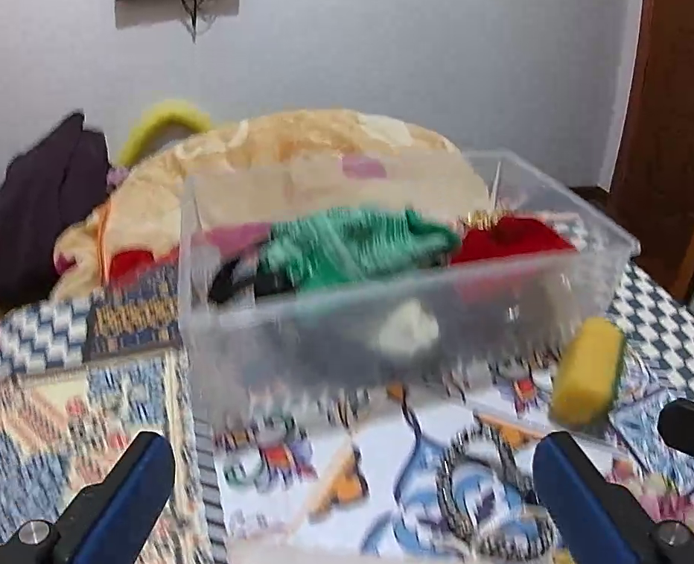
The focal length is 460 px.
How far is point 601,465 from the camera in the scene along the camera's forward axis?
0.638ft

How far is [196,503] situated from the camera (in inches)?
7.24

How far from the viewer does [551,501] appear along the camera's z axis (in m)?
0.092

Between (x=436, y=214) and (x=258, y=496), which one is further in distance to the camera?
(x=436, y=214)

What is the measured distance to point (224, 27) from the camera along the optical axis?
4.334 ft

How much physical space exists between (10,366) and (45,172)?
2.132 ft

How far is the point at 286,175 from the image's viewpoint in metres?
0.316

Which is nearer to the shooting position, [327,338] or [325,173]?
[327,338]

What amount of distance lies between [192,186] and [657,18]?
7.811ft

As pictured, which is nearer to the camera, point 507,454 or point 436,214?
point 507,454

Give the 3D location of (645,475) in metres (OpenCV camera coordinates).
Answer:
(0.156, 0.099, 0.186)

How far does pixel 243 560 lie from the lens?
0.154 m

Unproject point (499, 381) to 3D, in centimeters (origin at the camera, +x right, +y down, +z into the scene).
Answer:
(8.7, 5.6, 24.7)

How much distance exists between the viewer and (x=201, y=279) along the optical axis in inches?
8.34

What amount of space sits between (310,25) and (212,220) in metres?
1.383

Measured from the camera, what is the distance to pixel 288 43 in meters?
1.422

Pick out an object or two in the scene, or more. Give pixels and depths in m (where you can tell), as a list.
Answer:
- yellow-and-green sponge (586, 372): 0.204 m
- clear plastic bin (578, 276)
- folded peach quilt (324, 148)

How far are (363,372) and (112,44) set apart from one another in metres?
1.509
